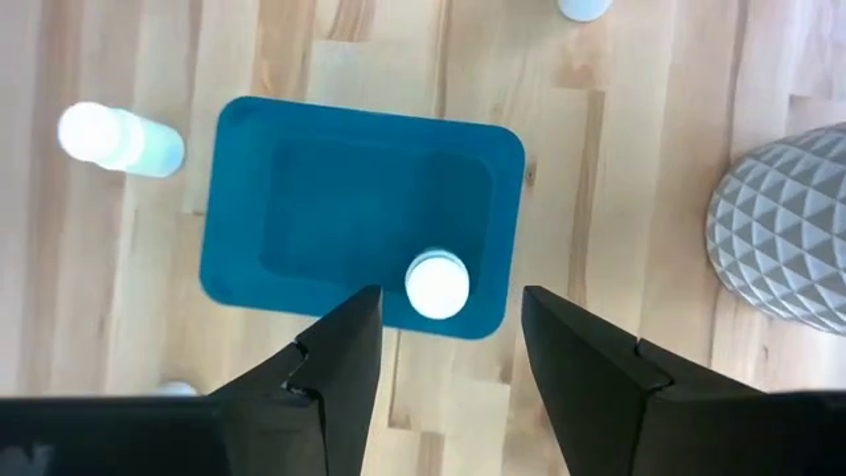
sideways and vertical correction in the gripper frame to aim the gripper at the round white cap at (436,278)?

0.1 cm left and 5.5 cm down.

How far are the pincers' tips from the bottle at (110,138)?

26.0 cm.

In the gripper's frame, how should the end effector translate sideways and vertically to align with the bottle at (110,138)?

19.9 cm left and 2.0 cm up.

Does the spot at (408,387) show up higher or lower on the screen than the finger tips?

Lower.

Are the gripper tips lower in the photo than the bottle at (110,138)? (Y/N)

Y.

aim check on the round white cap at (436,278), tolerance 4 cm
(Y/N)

N.

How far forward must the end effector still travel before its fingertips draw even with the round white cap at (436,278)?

13.1 cm.

